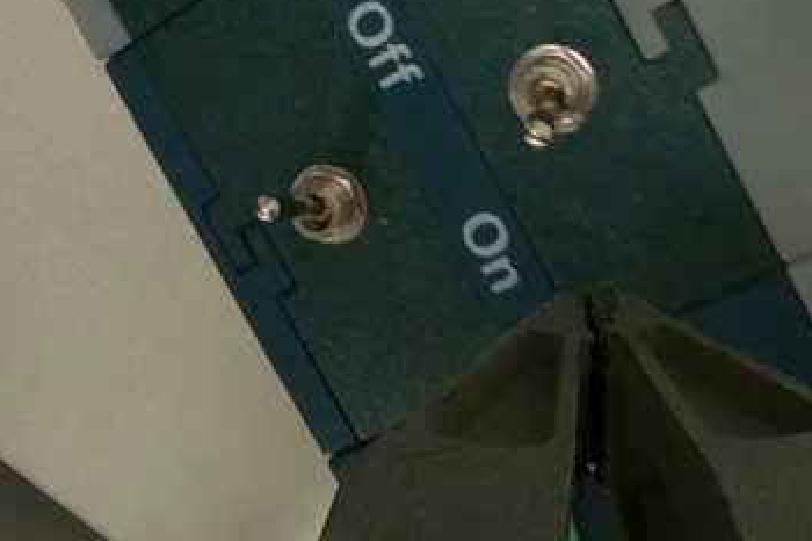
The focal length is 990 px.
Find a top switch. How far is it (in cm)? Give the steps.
Pixel: (551, 87)
Edges: (537, 48), (569, 132)
Span in pixels = sqrt((569 - 537)**2 + (132 - 48)**2) = 90 px
Actual span ~ 1.7 cm
Depth = focal length * actual span / span in pixels = 990 * 1.7 / 90 = 18.7 cm
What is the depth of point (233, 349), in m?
0.320
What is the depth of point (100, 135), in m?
0.314
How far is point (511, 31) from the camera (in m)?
0.188
